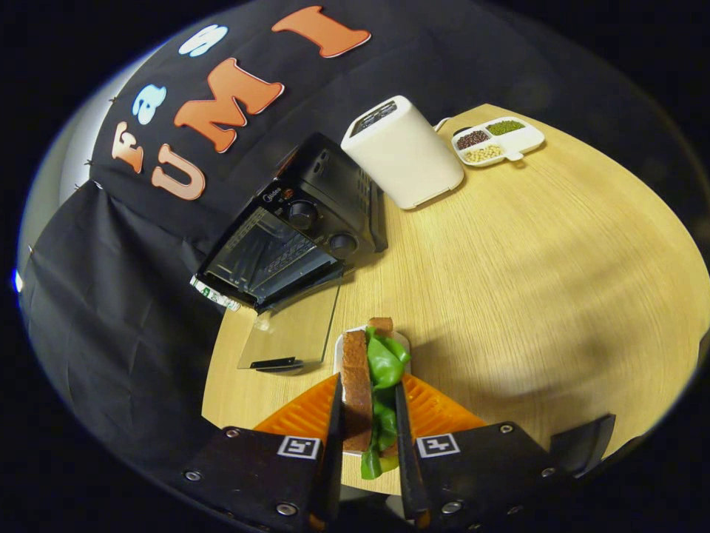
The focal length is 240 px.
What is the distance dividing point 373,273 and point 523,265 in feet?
0.682

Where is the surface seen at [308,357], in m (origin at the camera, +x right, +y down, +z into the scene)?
(-0.071, 0.155, 0.335)

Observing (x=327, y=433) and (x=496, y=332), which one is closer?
(x=327, y=433)

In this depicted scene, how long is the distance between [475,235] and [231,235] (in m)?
0.339

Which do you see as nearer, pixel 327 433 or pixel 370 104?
pixel 327 433

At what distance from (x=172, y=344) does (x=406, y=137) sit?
1.229 metres

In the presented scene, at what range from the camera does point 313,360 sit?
1.057ft

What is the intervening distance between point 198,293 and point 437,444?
1302 millimetres

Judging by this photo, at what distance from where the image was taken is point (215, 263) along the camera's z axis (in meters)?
0.414

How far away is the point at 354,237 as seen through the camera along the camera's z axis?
314mm

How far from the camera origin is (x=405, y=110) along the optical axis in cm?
23.5

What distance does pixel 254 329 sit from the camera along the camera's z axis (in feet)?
1.713

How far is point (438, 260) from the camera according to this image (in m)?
0.280

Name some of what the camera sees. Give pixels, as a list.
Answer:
- sandwich (366,385)
- open toaster oven (285,236)

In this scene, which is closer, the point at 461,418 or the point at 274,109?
the point at 461,418

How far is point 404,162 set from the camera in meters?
0.282

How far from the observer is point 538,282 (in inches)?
6.98

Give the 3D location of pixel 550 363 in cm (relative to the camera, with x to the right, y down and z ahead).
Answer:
(15.9, 9.0, 13.3)
